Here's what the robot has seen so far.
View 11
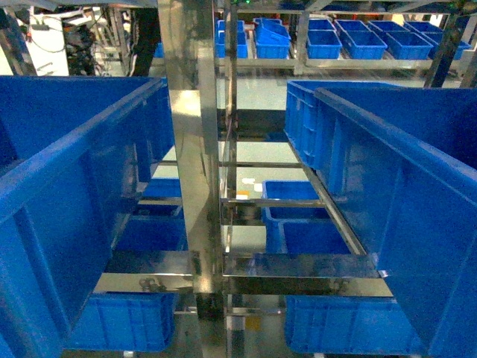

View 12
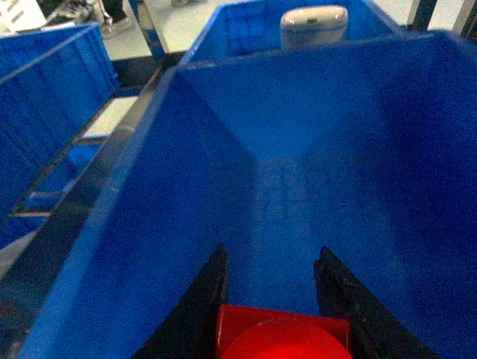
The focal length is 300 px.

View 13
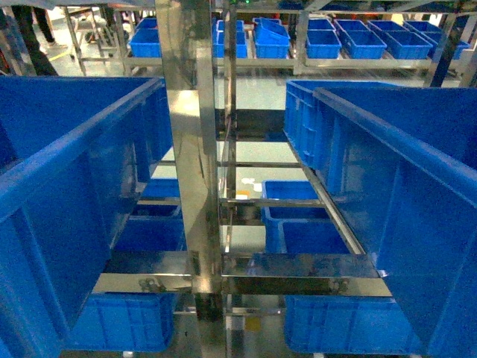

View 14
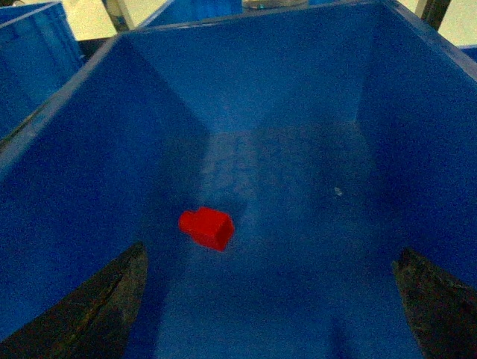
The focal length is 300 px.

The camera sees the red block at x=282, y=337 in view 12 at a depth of 6.6 centimetres.
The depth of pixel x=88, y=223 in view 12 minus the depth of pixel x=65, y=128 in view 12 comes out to -44.1 centimetres.
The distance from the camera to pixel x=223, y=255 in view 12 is 8.7 centimetres.
